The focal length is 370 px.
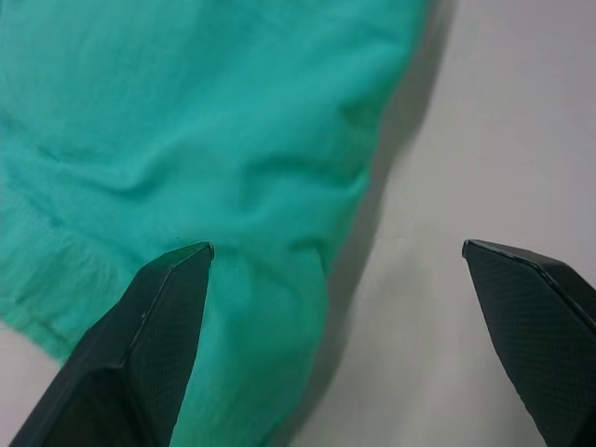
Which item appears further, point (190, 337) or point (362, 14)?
point (362, 14)

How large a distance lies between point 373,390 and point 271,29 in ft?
0.436

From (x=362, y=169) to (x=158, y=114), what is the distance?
7.7 centimetres

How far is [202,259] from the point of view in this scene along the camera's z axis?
9.3 centimetres

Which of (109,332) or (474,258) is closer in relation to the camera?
(109,332)

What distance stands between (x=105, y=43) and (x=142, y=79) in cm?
2.4

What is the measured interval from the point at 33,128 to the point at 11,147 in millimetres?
14

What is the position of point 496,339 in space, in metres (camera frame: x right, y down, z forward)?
(0.048, 0.028, 0.087)

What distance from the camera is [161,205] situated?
0.419 ft

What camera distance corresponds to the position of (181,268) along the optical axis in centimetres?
7.9

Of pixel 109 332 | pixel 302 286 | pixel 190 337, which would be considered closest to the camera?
pixel 109 332

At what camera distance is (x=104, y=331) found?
6.1 cm

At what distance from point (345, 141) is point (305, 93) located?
2.0 centimetres

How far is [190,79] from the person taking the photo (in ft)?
0.426

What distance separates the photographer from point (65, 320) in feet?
0.465

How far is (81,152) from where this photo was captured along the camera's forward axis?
0.139 meters

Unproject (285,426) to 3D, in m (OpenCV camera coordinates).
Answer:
(-0.005, 0.079, 0.141)

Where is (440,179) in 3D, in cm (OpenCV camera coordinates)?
(5.4, -1.7, 13.9)

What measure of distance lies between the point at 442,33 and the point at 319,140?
82 millimetres

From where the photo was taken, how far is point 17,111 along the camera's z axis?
149 mm

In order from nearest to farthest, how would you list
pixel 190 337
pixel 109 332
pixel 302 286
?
pixel 109 332, pixel 190 337, pixel 302 286

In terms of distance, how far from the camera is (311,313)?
0.115 metres

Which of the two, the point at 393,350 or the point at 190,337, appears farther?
the point at 393,350
